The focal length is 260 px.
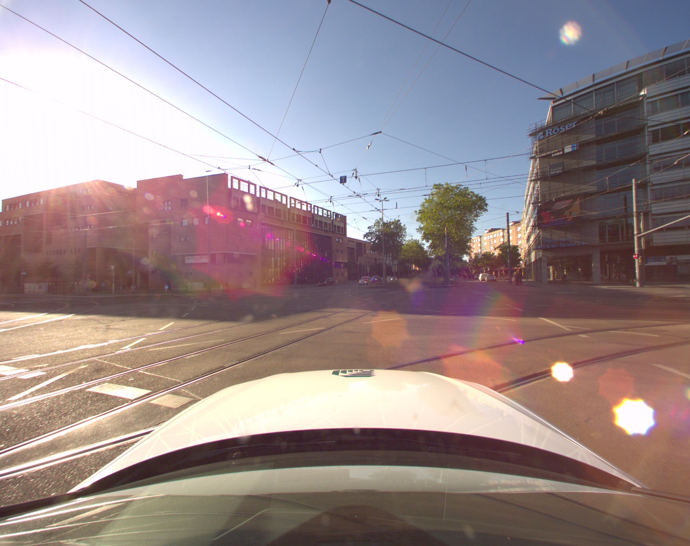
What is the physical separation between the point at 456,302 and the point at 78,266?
6303cm

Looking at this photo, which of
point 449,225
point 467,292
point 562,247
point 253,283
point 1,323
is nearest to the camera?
point 1,323

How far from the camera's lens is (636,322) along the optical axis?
7.71 metres

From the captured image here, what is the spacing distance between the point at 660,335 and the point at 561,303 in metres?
7.90

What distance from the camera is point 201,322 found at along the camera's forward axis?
33.9 feet

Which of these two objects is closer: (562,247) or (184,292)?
(562,247)

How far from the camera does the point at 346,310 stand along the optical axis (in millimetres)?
12477

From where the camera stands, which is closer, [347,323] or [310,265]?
[347,323]

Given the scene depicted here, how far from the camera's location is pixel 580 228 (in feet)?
110

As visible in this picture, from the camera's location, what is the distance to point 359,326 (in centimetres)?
831

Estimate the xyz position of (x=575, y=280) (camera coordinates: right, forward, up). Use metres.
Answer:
(32.86, 37.53, -1.28)

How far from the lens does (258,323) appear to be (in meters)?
9.60

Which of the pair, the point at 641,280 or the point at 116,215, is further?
the point at 116,215

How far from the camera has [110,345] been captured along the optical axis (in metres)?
6.87

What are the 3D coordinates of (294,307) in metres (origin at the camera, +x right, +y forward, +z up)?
(-3.12, 14.61, -2.01)

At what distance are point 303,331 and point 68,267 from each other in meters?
70.8

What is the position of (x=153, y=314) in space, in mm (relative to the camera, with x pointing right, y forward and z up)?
(-10042, 13217, -2173)

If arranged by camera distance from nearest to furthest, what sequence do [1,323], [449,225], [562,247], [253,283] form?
[1,323]
[562,247]
[449,225]
[253,283]

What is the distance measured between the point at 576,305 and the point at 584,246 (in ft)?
96.2

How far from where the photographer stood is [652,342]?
5.58m

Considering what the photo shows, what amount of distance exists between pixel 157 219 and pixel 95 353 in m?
53.6

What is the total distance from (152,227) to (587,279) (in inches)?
2877

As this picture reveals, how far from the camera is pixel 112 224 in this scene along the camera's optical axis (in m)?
51.4
